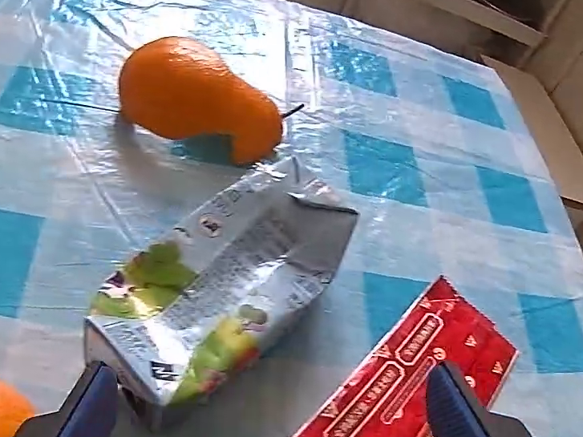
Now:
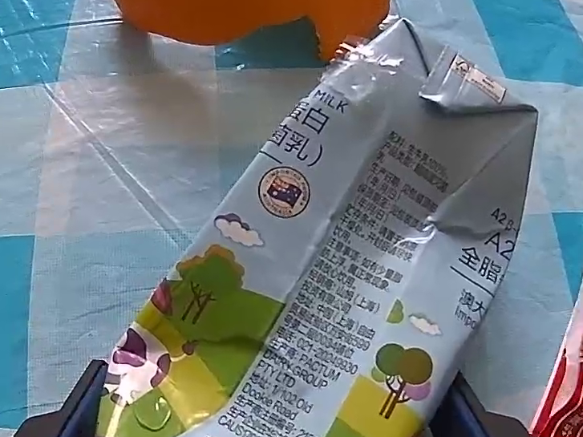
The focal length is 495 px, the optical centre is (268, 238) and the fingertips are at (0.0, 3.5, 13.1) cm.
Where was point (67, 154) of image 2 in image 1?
[73, 179]
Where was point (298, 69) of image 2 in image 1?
[218, 165]
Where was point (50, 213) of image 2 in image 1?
[56, 207]
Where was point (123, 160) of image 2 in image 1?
[106, 191]
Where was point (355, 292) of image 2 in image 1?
[234, 280]
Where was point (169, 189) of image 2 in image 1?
[129, 211]
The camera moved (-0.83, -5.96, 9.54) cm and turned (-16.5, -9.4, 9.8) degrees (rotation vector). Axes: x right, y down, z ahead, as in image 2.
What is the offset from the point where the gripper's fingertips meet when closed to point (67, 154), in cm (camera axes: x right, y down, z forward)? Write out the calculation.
In image 1: (73, 179)
Lens distortion: large, but it mostly cancels out here
Corrected for the turn = (73, 179) rotated by (16.5, 9.4, -9.8) degrees = (133, 62)
Parallax in y = 62 - 154 = -92 px
Pixels from centre = 62 - 238 = -176 px
Depth = (focal length * move down - pixels from centre * move ahead) / parallax = (495 * (-5.96) - (-176) * 9.54) / (-92) = (-2950.2 - (-1679.04)) / (-92) = -1271.16 / (-92) = 13.8 cm
Right of the camera: about -6.0 cm
Down from the camera: about -2.5 cm
From the fingertips = (right, down, depth) - fingertips = (-6.0, -2.5, 13.8) - (0.0, 3.5, 13.1) = (-6.0, -6.0, 0.7) cm
Between the fingers? no
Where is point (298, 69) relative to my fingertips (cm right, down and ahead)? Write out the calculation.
In image 1: (218, 165)
Lens distortion: too large to triangulate
Estimated depth: about 16.2 cm
Right of the camera: about 1.0 cm
Down from the camera: about -5.8 cm
From the fingertips = (right, down, depth) - fingertips = (1.0, -5.8, 16.2) - (0.0, 3.5, 13.1) = (1.0, -9.3, 3.1) cm
Between the fingers? no
